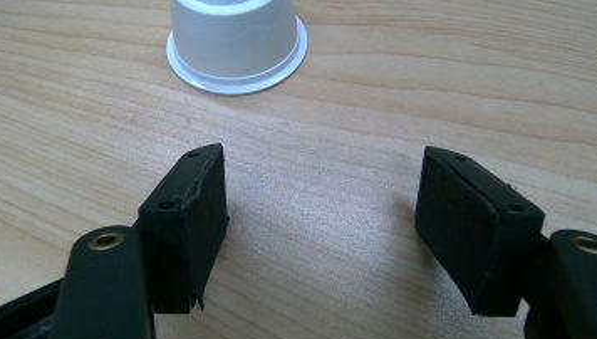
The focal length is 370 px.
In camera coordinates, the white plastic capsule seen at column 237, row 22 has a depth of 0.111 metres.
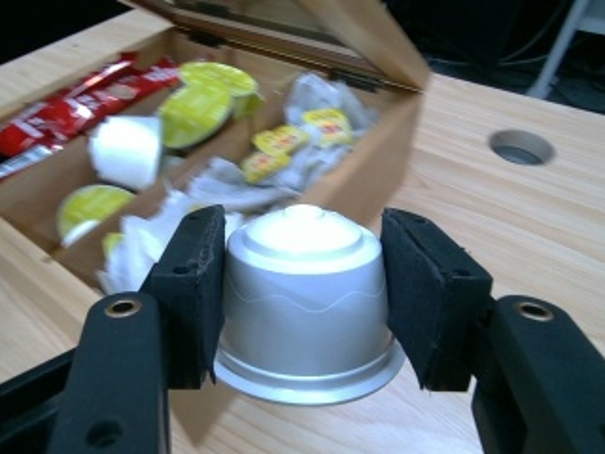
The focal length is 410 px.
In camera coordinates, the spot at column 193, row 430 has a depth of 0.177 metres.
